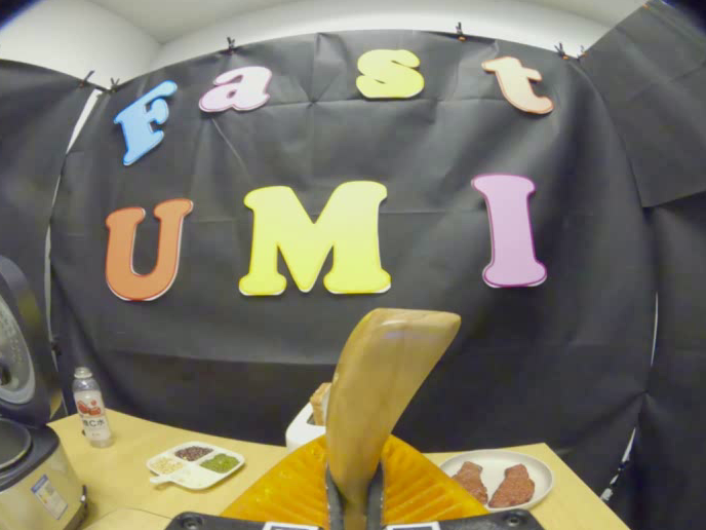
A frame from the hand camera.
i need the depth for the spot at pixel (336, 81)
Approximately 822 millimeters.

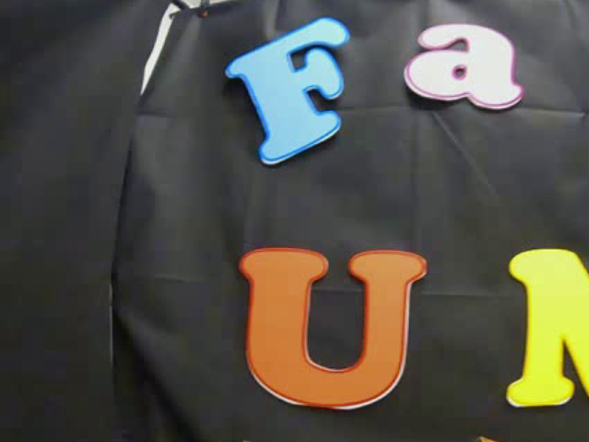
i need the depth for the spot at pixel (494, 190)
Approximately 703 millimeters.

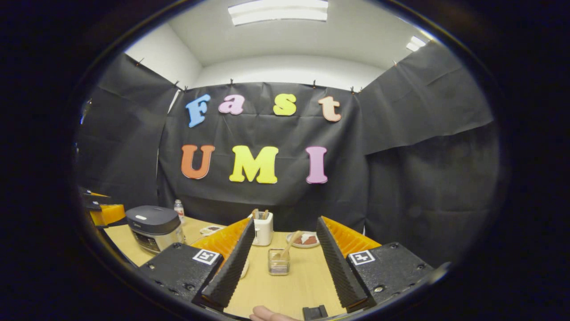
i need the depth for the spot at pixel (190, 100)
Approximately 1041 millimeters.

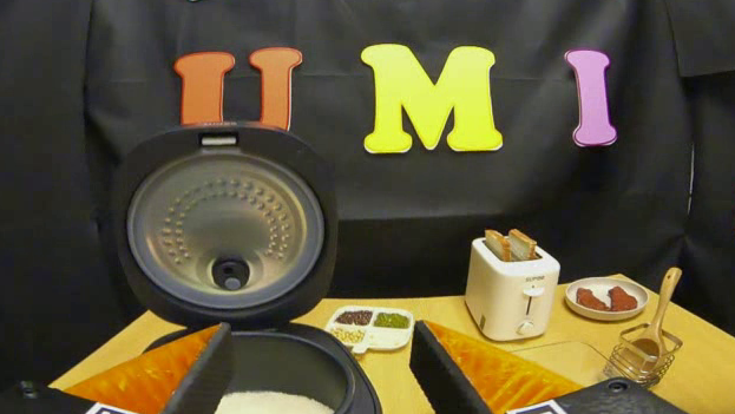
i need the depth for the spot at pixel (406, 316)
Approximately 712 millimeters.

